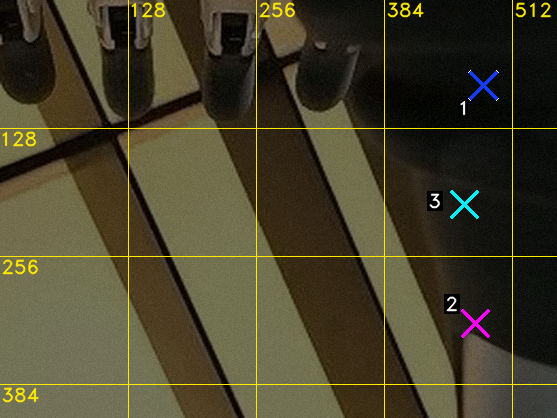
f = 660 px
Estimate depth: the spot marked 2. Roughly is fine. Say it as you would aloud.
Three inches.
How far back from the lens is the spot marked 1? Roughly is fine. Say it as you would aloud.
Two inches.
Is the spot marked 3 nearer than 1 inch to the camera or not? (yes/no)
No.
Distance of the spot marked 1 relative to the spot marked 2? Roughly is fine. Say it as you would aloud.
One inch.
